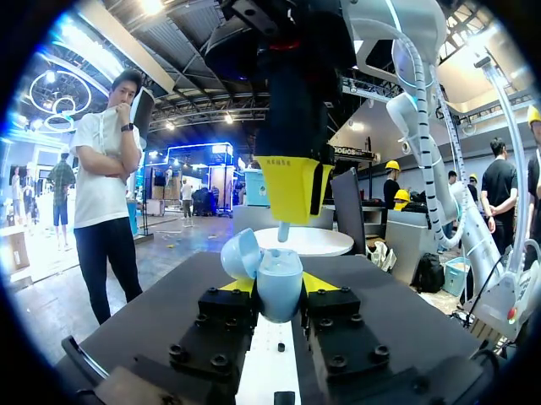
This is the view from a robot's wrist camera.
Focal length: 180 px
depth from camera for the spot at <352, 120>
About 496.8 centimetres.
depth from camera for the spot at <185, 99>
About 464.3 centimetres.
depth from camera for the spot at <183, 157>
About 619.6 centimetres.
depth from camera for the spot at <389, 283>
About 40.3 centimetres.
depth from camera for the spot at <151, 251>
About 220.0 centimetres.
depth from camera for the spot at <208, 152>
About 624.8 centimetres.
